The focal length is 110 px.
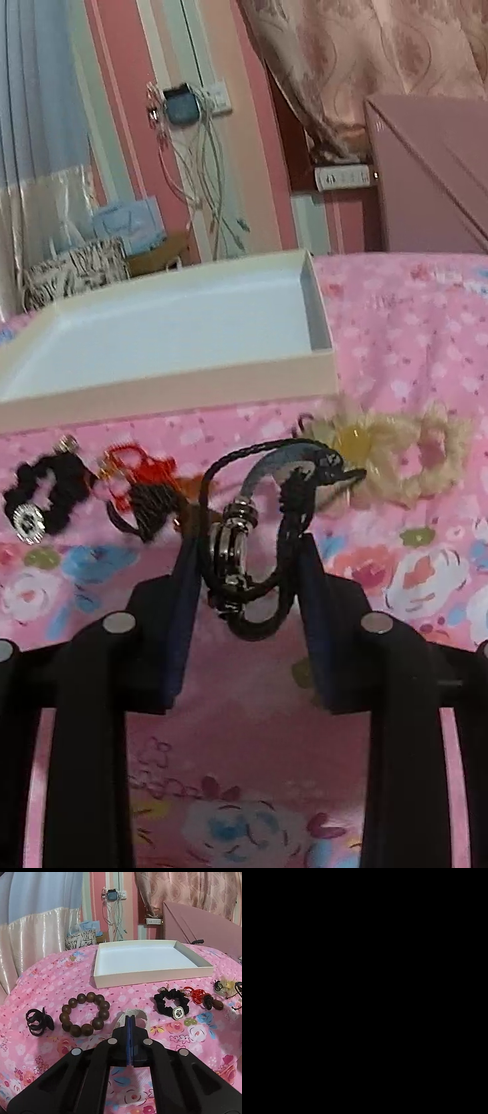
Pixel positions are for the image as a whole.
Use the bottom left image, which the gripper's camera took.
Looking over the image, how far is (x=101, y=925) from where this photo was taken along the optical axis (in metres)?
0.98

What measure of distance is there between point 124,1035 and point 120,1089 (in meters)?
0.08

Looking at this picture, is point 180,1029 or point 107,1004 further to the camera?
point 107,1004

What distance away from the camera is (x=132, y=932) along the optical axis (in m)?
1.02

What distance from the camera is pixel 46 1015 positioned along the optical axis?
0.17m

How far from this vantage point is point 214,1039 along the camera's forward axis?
0.13 m

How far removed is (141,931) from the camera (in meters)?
1.02

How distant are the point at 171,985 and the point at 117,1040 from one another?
21.3 cm

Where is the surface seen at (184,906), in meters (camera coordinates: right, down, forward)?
(0.611, -0.860, 0.767)

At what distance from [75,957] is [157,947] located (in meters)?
0.32

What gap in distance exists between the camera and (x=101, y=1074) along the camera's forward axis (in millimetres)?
50

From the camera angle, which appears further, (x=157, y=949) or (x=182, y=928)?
(x=182, y=928)

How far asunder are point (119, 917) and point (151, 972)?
97.3 cm

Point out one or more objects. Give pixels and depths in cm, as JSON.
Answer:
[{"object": "bedspread", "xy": [213, 1039], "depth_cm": 13.0}, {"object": "dark brown pendant", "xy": [217, 1004], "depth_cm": 18.0}]

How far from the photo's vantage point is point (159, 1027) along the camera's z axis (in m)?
0.17

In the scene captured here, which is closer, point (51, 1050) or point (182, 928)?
point (51, 1050)

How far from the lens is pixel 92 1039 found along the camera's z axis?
0.526 feet

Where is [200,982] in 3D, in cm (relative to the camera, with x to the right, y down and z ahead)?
(20.4, -2.6, 24.7)
